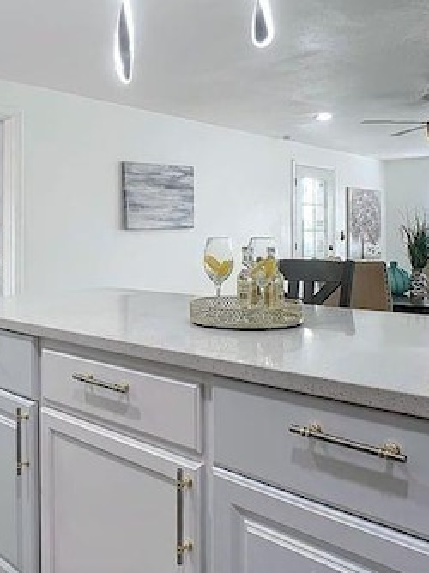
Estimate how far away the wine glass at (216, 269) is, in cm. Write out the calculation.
Edge pixels: (218, 236), (218, 295)
True size ≈ 17.1 cm
Size in the image = 295 − 236 = 59 px
Focal length ≈ 590 px
Distance from the camera = focal length × true size / size in the image = 590 × 17.1 / 59 = 171.0 cm
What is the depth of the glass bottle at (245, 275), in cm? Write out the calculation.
Edge pixels: (246, 246), (246, 305)
True size ≈ 16.2 cm
Size in the image = 305 − 246 = 59 px
Distance from the camera = focal length × true size / size in the image = 590 × 16.2 / 59 = 162.0 cm
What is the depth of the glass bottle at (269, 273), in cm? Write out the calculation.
Edge pixels: (269, 246), (271, 307)
True size ≈ 16.4 cm
Size in the image = √((271 − 269)² + (307 − 246)²) = 61 px
Distance from the camera = focal length × true size / size in the image = 590 × 16.4 / 61 = 158.6 cm
